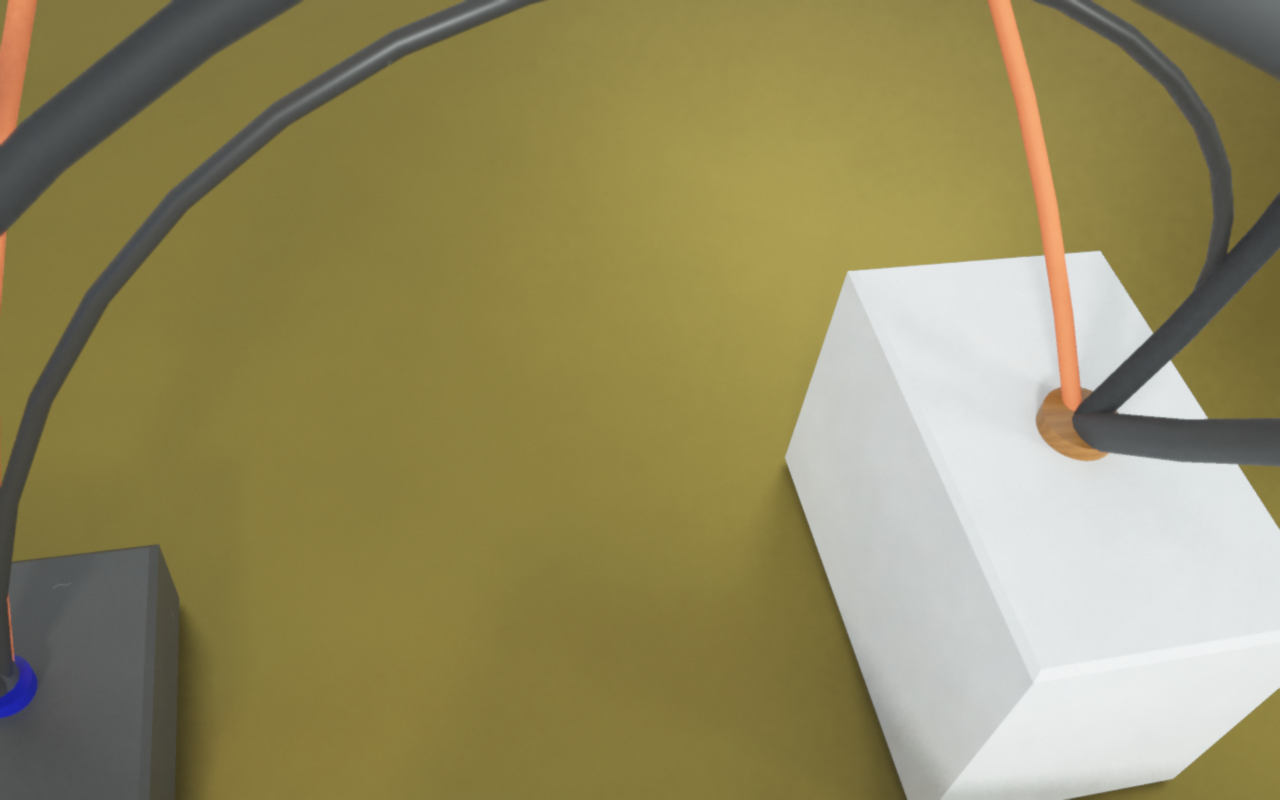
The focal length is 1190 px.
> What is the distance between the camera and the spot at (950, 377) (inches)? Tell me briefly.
Depth: 12.3 in.
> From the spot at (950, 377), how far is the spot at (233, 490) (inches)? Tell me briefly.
That's roughly 8.7 in.
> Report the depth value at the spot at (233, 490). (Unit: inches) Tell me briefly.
Around 14.8 in.
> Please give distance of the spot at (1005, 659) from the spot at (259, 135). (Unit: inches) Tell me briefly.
7.6 in
